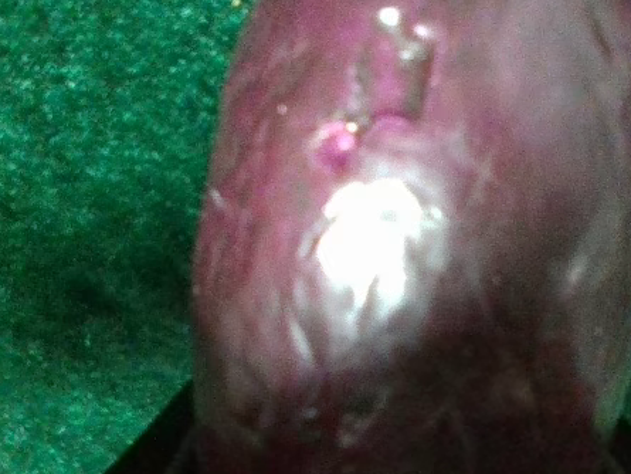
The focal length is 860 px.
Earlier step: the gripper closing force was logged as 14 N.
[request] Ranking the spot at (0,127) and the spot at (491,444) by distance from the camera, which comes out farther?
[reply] spot at (0,127)
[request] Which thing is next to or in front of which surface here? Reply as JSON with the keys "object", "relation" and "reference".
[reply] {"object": "shiny purple item", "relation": "in front of", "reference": "green textured surface"}
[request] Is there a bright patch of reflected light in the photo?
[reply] Yes, there is.
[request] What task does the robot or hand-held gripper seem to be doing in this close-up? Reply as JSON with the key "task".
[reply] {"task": "approaching or picking up the object right in front of the camera"}
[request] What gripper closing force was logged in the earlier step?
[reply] 14 N
